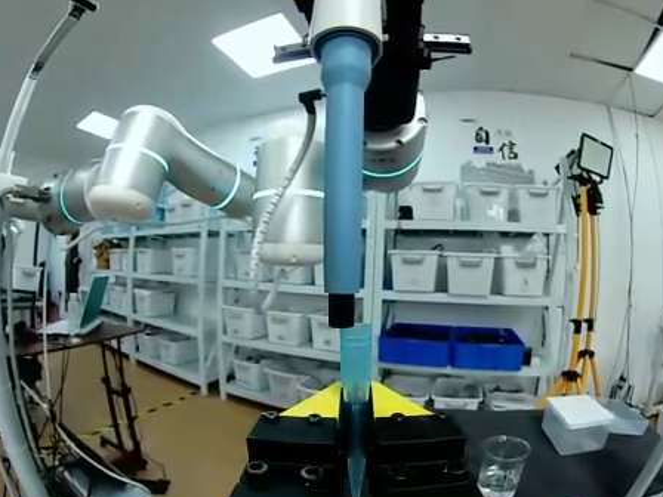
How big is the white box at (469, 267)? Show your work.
Real size ~ 22.9 cm
Endpoints: (469, 253), (469, 295)
Size in the image = 295 - 253 = 42 px
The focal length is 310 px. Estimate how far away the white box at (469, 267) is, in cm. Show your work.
Distance = focal length * real size / size in the image = 310 * 22.9 / 42 = 169.0 cm
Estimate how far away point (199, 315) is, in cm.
220.4
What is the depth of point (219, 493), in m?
1.08
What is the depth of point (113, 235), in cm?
280.6
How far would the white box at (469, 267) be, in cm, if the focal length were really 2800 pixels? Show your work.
Distance = focal length * real size / size in the image = 2800 * 22.9 / 42 = 1526.7 cm
